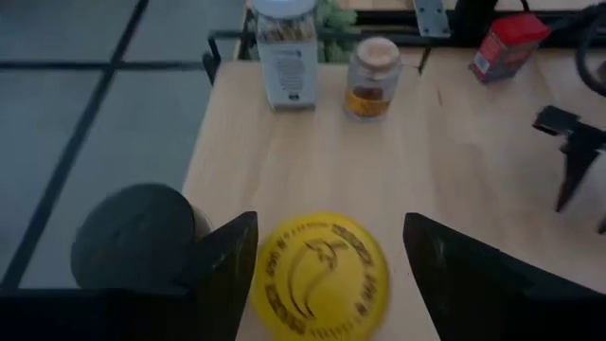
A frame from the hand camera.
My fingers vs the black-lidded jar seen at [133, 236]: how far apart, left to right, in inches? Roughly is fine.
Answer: Something like 3in left.
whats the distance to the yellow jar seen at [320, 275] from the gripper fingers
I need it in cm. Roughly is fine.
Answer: approx 2cm
